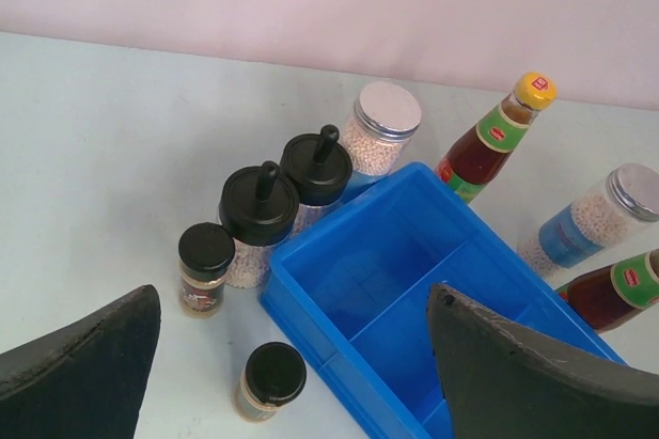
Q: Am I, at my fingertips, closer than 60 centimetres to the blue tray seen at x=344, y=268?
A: yep
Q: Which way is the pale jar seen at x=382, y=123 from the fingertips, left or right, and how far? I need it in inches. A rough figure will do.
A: Roughly 3 inches to the right for the pale jar seen at x=382, y=123.
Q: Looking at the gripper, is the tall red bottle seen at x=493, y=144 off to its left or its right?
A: It's right for the tall red bottle seen at x=493, y=144.
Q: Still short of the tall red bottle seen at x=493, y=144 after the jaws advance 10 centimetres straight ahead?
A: yep
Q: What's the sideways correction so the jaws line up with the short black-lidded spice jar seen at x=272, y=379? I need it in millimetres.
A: Roughly 14 millimetres to the left for the short black-lidded spice jar seen at x=272, y=379.
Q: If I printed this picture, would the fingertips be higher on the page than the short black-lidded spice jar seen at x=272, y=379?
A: Yep.
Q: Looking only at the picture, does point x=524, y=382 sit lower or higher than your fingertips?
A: In the picture, point x=524, y=382 appears lower than the fingertips.
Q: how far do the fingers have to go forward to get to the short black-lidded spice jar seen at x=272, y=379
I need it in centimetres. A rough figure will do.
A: Something like 4 centimetres.
